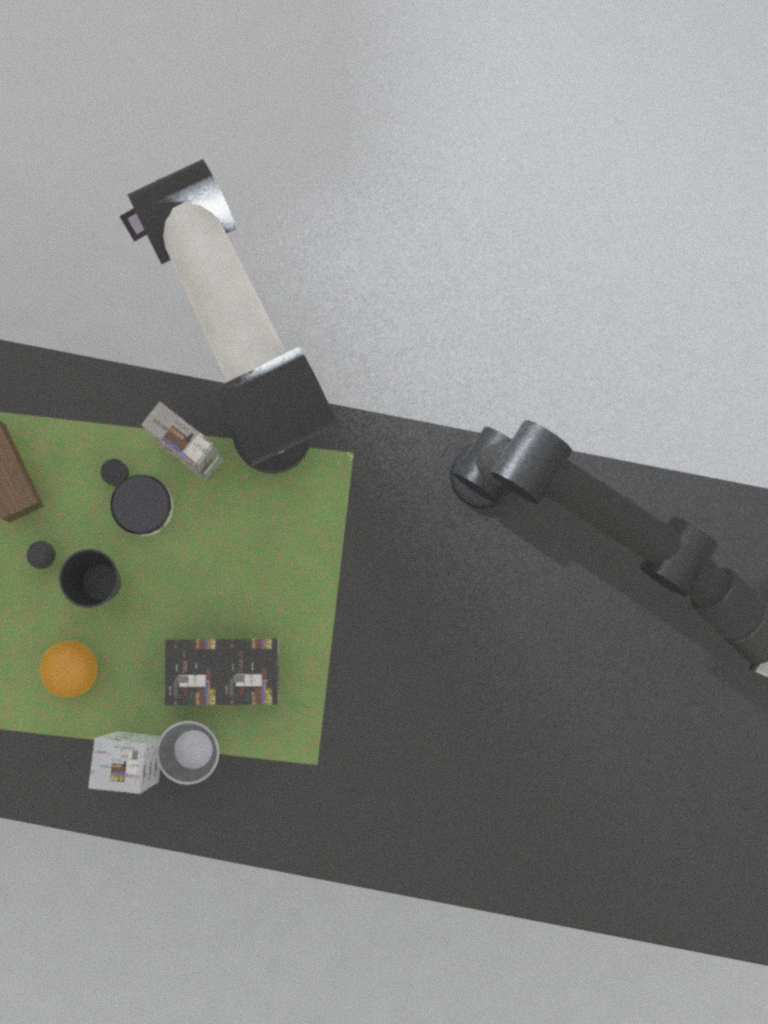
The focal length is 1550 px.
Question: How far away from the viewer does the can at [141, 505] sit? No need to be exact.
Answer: 2.2 meters

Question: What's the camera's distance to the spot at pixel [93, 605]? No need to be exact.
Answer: 2.1 meters

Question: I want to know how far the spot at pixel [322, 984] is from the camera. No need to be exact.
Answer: 2.9 meters

